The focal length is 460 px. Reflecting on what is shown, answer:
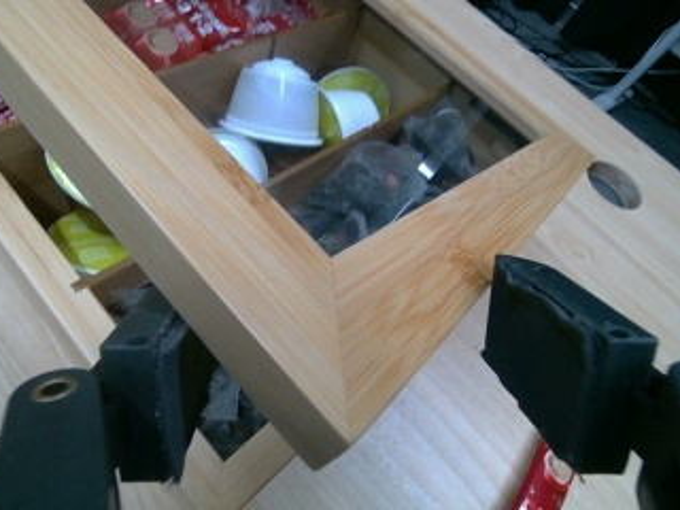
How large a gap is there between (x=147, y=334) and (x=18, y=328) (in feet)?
0.54

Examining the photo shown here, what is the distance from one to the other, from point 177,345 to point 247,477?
2.74 inches

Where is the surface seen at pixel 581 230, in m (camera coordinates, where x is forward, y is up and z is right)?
(0.338, 0.017, 0.172)

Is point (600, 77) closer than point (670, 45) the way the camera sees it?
No

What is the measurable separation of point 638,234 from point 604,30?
6.062 feet

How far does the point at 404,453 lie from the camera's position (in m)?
0.22

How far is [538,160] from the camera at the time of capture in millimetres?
203

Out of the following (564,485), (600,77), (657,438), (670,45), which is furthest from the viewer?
(600,77)

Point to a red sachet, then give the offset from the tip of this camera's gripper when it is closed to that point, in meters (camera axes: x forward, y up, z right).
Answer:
(538, 481), offset (0.104, -0.098, 0.089)

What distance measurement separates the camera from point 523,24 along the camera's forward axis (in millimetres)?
1881

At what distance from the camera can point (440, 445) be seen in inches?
8.78

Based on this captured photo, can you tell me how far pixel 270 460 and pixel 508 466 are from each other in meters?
0.15

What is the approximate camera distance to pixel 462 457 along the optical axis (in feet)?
0.73

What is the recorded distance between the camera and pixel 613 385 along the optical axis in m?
0.07

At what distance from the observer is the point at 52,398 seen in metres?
0.06

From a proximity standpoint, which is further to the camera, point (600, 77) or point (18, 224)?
point (600, 77)

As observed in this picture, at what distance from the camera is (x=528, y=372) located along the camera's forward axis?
0.280 feet

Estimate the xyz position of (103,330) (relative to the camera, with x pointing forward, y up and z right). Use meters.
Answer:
(0.130, -0.022, -0.069)
